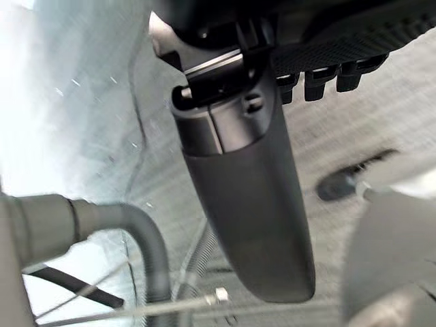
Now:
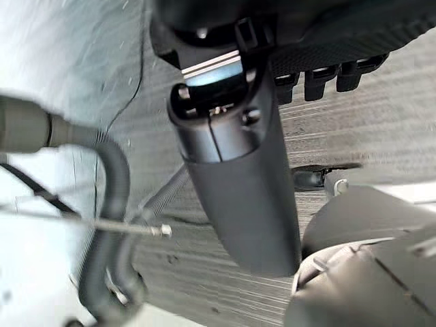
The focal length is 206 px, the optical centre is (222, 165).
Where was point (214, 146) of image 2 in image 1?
moved
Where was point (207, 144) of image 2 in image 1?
moved
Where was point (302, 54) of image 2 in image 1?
on the gripper
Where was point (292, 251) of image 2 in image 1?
on the gripper
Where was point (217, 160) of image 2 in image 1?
moved
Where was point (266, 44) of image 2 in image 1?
on the gripper
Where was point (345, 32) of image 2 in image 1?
on the gripper
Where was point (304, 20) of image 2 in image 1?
on the gripper
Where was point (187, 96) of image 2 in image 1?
on the gripper
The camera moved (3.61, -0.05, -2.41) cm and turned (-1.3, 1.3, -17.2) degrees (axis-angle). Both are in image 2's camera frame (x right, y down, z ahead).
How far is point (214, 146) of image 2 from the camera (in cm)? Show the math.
Same point in image 1: it moved, so can't triangulate
Depth by eye ≈ 4.9 cm
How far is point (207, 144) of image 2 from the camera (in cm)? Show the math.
Same point in image 1: it moved, so can't triangulate
Depth by eye ≈ 4.9 cm
